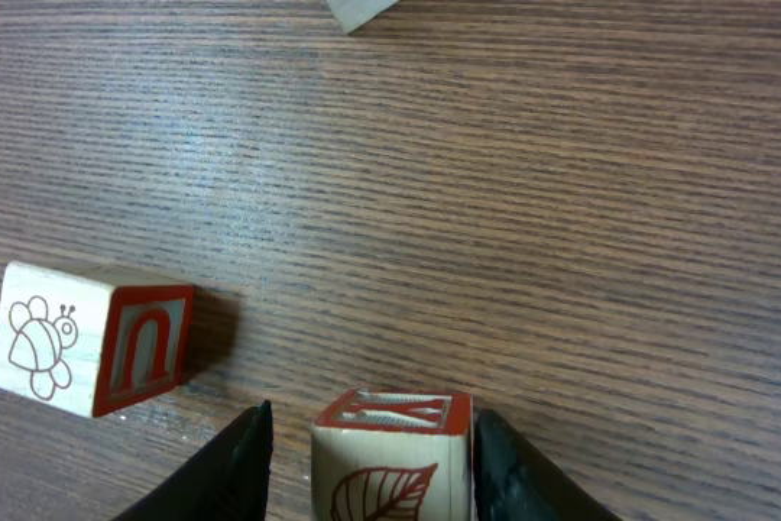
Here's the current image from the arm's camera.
After rotating this photo by 180 degrees, is the bee cube at pixel (x=93, y=359) to the left or right of the leaf cube at pixel (x=392, y=456)?
Answer: right
Of the leaf cube at pixel (x=392, y=456) or the bee cube at pixel (x=93, y=359), which one would someone be wrong to call the one on the right in this photo?
Answer: the bee cube
